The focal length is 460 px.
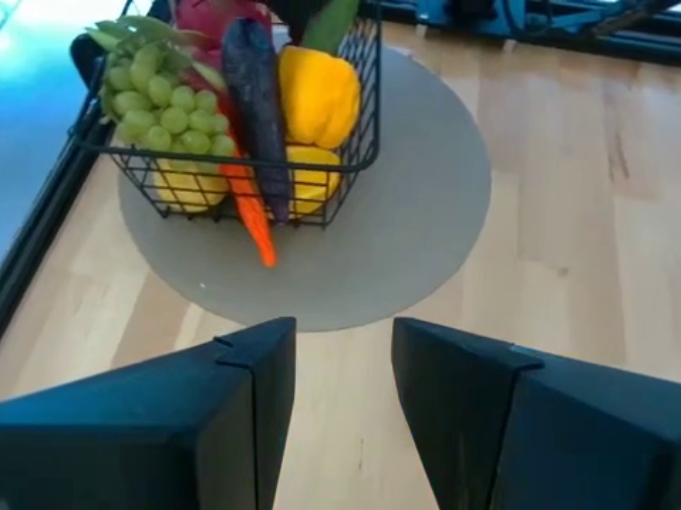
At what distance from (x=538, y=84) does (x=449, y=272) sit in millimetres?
290

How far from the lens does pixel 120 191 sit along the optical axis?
0.46 meters

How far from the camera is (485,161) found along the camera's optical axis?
507 mm

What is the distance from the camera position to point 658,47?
584 mm

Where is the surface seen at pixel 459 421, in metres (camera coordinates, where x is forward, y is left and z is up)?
(0.074, -0.019, -0.026)

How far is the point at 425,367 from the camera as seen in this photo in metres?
0.09

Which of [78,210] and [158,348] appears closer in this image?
[158,348]

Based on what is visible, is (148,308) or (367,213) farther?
(367,213)

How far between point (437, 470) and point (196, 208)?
1.273 ft

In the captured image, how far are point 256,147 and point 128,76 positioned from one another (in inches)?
4.27

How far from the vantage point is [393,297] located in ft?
1.38

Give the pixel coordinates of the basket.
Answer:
[236,135]

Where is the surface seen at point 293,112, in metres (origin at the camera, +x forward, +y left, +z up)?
(0.382, 0.040, 0.118)

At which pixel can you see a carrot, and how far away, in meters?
(253, 220), 0.392 meters

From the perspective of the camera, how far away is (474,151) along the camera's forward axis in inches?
20.15

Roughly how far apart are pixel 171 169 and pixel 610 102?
0.51 m

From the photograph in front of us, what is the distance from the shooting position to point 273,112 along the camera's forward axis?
0.37 meters

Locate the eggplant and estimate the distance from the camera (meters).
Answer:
(255, 93), 0.366 meters

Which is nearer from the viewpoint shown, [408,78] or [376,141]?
[376,141]

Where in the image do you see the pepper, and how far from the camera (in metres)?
[319,93], 0.377 metres

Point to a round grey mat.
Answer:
[415, 213]

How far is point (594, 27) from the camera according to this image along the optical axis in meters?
0.56
